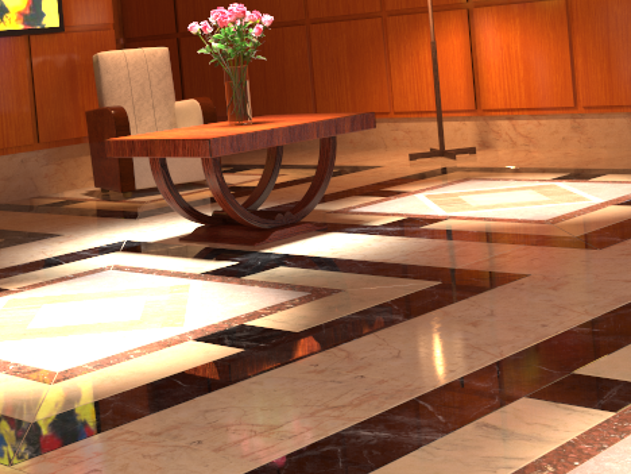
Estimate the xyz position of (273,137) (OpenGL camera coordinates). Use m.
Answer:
(-0.19, 0.45, -5.46)

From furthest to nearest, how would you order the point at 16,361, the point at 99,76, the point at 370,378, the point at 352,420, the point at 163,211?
the point at 99,76, the point at 163,211, the point at 16,361, the point at 370,378, the point at 352,420

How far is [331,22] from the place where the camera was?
979 centimetres

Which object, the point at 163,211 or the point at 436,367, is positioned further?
the point at 163,211

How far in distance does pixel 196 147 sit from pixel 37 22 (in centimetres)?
330

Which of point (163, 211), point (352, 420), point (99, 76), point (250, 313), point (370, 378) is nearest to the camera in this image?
point (352, 420)

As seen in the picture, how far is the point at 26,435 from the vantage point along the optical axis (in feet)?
9.94

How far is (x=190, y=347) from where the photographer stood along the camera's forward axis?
379cm

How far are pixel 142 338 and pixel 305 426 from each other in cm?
112

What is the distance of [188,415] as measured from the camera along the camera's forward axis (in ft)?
10.2

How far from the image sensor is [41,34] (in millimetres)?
8138

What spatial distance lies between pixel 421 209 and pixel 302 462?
3.64m

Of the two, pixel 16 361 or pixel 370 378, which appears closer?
pixel 370 378

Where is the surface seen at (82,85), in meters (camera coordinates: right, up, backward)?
(-1.66, 1.07, -8.42)

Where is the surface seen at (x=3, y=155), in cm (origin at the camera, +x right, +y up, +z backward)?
(-212, 54, -799)

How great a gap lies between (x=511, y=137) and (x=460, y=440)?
6329 mm

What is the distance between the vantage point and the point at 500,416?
9.70 ft

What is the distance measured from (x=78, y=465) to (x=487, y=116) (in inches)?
262

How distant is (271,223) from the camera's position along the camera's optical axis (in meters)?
5.69

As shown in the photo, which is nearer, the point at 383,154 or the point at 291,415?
the point at 291,415

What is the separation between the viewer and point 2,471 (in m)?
2.78

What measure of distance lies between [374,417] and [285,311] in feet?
4.04

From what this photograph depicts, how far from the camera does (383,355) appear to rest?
3.55 meters
